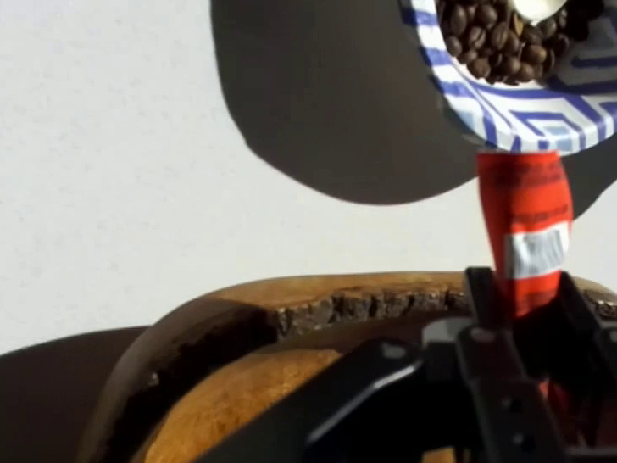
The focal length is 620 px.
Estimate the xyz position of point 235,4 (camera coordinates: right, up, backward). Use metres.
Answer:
(-0.022, 0.072, -0.206)

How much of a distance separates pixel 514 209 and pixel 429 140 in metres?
0.118

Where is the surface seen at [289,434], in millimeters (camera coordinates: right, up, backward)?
(-3, -32, -97)

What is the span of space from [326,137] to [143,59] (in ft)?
0.222

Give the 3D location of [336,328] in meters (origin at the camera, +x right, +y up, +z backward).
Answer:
(0.009, -0.031, -0.198)

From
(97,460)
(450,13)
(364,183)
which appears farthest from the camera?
(364,183)

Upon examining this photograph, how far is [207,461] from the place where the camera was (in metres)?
0.093

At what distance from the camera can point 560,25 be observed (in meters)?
0.249

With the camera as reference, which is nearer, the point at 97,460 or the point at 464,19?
the point at 97,460

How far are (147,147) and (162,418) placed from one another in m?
0.086

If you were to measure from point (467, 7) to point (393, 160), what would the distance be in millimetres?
64

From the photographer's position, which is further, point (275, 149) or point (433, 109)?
point (433, 109)

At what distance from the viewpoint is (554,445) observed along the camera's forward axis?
8.3 centimetres

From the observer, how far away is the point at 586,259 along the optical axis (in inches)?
12.59

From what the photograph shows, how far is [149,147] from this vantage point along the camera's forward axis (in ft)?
0.694

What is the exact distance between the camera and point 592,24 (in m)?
0.255

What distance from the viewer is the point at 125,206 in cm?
21.6

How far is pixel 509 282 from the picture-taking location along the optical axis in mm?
142

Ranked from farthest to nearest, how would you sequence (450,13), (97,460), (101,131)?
1. (450,13)
2. (101,131)
3. (97,460)

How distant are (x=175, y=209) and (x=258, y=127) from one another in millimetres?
40

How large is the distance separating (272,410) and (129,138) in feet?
0.423

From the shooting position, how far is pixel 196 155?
0.716ft

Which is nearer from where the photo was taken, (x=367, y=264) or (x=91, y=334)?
(x=91, y=334)
